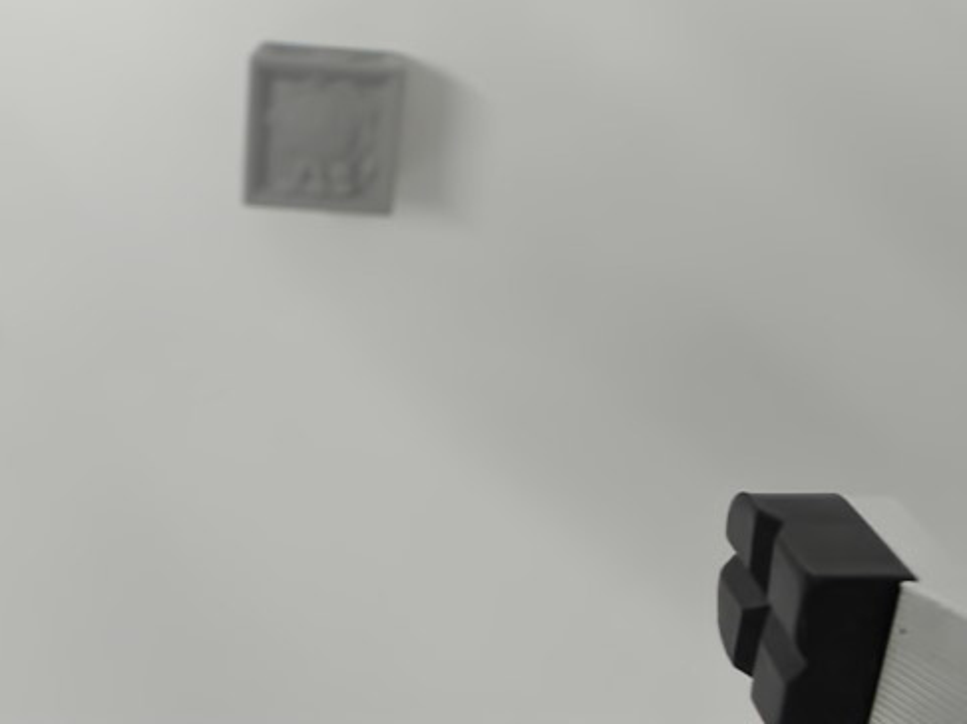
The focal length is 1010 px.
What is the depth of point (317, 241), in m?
0.42
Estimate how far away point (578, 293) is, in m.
0.42
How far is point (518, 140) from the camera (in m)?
0.41
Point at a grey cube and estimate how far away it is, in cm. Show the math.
Pixel: (323, 138)
Opposite edges: (249, 122), (399, 134)
Size in pixels = √((399 − 249)² + (134 − 122)²) = 150 px
True size ≈ 5.3 cm
Depth = focal length × true size ÷ size in pixels = 1010 × 5.3 ÷ 150 = 35.7 cm
